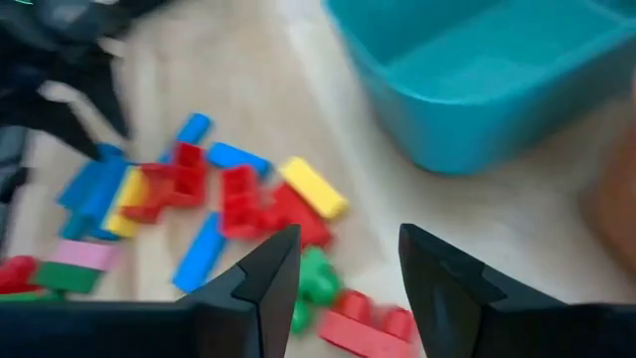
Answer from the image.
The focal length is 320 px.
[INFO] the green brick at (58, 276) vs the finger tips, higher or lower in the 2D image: lower
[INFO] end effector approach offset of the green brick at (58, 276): 18 centimeters
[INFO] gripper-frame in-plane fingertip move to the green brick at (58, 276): 28 centimeters left; 15 centimeters down
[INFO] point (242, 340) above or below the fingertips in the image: below
